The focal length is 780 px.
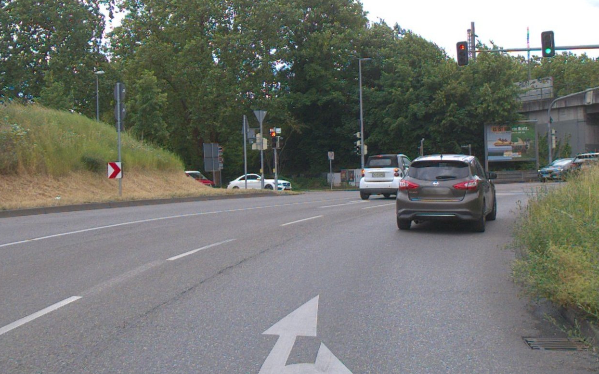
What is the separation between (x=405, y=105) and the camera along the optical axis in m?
60.8

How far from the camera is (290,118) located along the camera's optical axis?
2528 inches

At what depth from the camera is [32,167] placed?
2517 centimetres

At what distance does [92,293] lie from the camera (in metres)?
8.57

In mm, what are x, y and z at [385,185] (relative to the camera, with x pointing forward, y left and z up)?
(27369, -3023, 75)

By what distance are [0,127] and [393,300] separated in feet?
66.5

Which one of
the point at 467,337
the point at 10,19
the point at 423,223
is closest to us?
the point at 467,337

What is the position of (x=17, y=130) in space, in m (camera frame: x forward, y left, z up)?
(25.74, 9.44, 1.80)

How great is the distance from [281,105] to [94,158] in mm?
35446

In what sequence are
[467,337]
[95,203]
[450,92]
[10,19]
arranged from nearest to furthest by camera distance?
[467,337] → [95,203] → [10,19] → [450,92]

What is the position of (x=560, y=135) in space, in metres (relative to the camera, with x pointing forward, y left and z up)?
(61.80, -20.59, 3.85)

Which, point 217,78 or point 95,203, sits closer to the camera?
point 95,203

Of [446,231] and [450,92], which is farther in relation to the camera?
[450,92]

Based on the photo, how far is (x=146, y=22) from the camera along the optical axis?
214 ft

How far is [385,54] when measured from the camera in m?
63.0

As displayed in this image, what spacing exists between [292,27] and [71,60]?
73.4ft

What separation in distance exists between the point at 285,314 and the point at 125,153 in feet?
79.7

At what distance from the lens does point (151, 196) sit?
2735 centimetres

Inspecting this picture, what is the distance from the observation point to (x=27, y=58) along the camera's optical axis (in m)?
49.1

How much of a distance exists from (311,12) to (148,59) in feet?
53.2

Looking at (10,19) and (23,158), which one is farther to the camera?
(10,19)

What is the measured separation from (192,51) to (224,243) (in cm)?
4878

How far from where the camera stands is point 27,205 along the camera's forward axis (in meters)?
20.3
